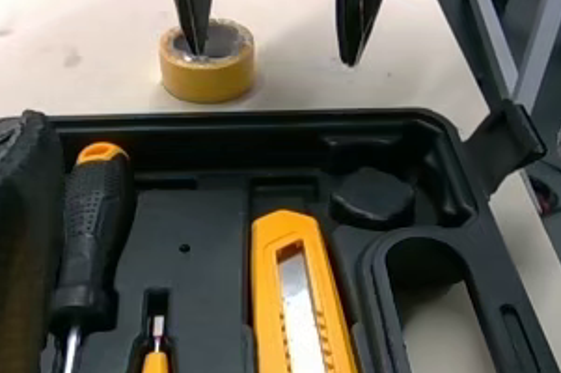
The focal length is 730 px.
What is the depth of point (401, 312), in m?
0.245
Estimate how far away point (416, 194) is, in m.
0.272
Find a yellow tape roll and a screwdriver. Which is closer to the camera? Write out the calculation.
Yellow tape roll: at (217, 75), depth ≈ 33.7 cm
Screwdriver: at (101, 194), depth ≈ 25.2 cm
Depths: 25.2 < 33.7
Answer: screwdriver
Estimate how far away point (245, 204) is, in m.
0.261
